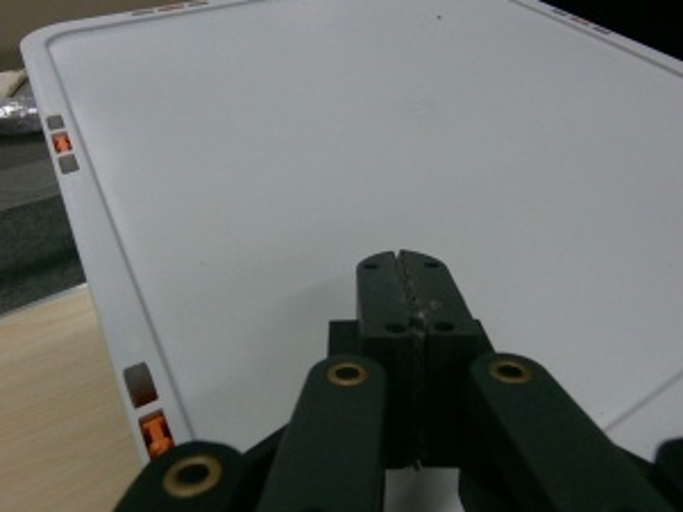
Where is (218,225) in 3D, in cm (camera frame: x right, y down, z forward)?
(-3.0, -0.7, 12.0)

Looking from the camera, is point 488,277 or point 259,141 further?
point 259,141

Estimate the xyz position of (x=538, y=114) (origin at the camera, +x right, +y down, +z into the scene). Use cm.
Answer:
(7.4, -5.3, 18.2)

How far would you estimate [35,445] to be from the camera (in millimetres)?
259

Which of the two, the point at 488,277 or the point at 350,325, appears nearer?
the point at 350,325

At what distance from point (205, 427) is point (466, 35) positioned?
0.21 m

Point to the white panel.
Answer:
(445, 159)

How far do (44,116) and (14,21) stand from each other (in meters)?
1.28

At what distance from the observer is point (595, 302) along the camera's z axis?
3.89 inches

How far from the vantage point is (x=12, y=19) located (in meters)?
1.14

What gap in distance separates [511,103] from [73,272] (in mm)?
1221

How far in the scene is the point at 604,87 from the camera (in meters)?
0.20

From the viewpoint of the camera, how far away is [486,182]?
0.476ft

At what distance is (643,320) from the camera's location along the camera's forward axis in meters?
0.10

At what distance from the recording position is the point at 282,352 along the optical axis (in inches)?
3.63

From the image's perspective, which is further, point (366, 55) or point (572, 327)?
point (366, 55)

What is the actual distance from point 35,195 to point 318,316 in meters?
1.54

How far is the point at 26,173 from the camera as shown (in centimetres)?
144.3
